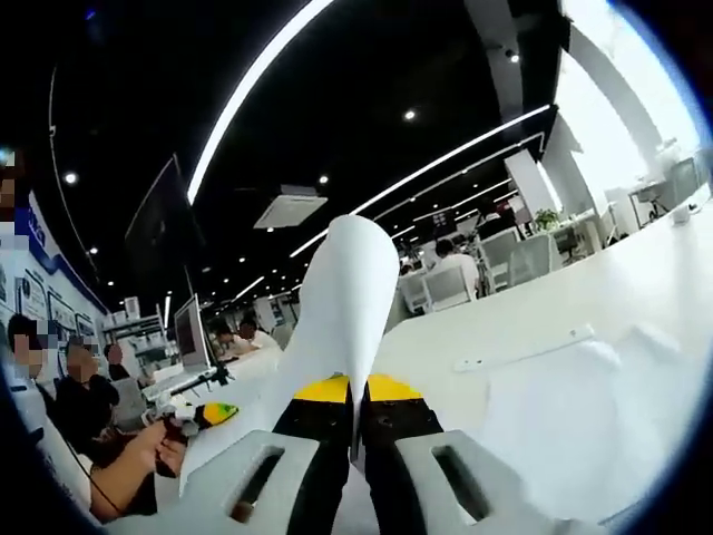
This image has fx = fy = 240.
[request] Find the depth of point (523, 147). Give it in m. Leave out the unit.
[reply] 4.01
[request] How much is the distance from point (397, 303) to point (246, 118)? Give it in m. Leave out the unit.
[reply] 3.34
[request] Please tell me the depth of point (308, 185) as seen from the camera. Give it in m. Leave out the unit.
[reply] 3.52
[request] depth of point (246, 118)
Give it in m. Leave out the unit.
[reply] 1.85
